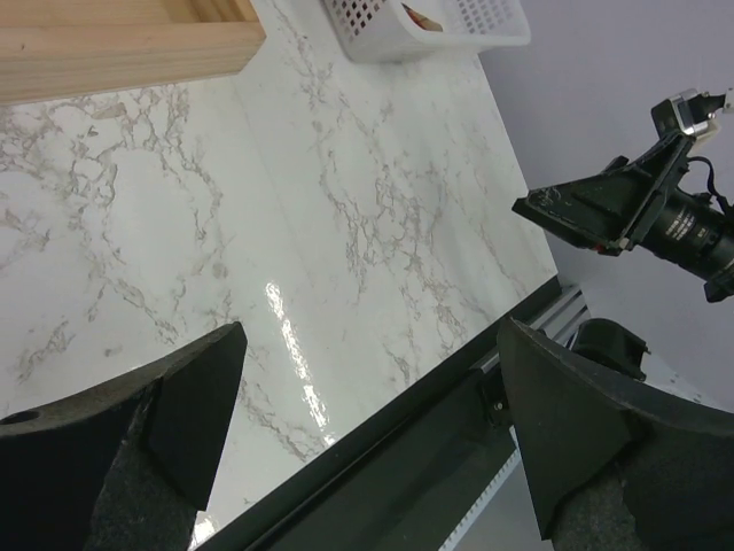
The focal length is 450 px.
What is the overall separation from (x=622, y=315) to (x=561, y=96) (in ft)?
1.295

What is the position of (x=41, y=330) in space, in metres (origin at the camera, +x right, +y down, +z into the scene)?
(-0.194, 0.031, 0.260)

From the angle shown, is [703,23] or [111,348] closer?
[111,348]

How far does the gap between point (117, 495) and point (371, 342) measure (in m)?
0.362

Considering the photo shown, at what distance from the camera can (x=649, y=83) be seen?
2.219 ft

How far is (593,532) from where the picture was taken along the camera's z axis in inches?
3.38

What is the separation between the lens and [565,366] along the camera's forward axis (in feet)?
0.335

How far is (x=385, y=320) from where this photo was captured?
1.502ft

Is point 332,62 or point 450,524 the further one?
point 332,62

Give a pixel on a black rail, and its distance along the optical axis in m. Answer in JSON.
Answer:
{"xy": [390, 459], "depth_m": 0.413}

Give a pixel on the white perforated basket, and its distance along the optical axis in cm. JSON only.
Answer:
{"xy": [384, 35], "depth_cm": 44.5}

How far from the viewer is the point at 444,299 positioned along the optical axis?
1.750 ft

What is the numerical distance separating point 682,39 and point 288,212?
0.639 meters

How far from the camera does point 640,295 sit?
0.764 meters

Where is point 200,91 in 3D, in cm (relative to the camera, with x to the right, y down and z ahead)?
(-14.4, -15.4, 37.0)

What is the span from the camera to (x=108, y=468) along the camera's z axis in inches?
2.96

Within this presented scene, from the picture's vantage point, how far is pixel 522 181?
762mm

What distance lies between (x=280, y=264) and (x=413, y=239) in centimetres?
18.7

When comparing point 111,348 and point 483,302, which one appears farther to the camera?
point 483,302
